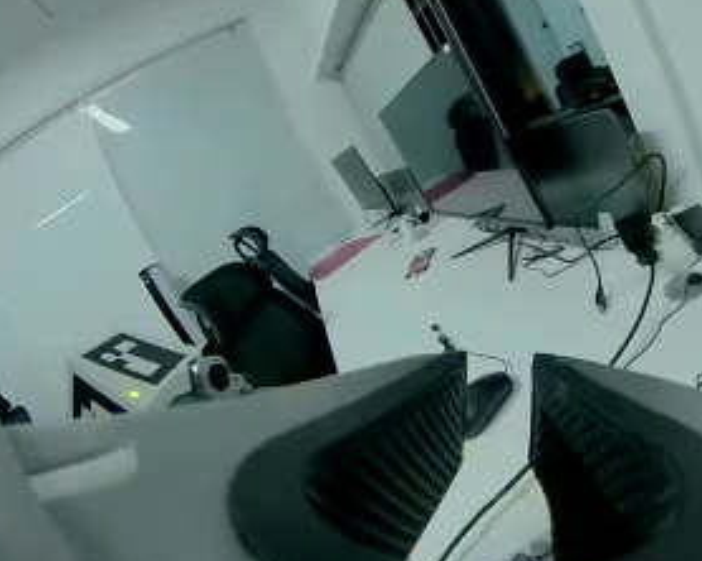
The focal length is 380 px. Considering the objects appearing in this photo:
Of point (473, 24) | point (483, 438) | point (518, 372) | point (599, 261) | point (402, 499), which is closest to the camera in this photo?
point (402, 499)

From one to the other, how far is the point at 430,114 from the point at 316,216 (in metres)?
1.99

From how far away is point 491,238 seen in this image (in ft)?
3.35

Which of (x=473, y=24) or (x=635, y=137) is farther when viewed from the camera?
(x=473, y=24)

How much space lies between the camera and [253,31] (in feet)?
7.76

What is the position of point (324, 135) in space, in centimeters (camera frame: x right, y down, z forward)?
(-22.0, -97.5, 258.2)

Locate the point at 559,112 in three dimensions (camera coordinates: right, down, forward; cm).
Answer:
(63.9, -52.3, 99.4)

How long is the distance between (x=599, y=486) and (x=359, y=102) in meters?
2.60

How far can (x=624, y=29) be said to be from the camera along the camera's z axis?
1.281 ft

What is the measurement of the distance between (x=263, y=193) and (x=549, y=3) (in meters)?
2.17

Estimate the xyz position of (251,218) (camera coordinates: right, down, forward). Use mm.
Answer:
(-669, -389, 2641)

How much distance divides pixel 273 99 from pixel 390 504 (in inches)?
108.53

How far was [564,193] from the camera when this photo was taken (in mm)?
680

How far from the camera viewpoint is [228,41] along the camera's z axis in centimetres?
237.1

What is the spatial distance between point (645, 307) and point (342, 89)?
2.55 meters

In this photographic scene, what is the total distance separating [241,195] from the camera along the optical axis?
8.545 ft

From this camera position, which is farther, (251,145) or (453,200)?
(251,145)

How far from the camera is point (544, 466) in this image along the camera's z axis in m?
0.10

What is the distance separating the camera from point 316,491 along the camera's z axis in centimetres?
7.4

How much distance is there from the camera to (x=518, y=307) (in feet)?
2.20

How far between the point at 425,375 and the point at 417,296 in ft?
3.03

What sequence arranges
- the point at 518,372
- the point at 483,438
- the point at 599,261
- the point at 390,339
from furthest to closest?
the point at 390,339 > the point at 599,261 > the point at 518,372 > the point at 483,438

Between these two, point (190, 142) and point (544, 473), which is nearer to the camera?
point (544, 473)
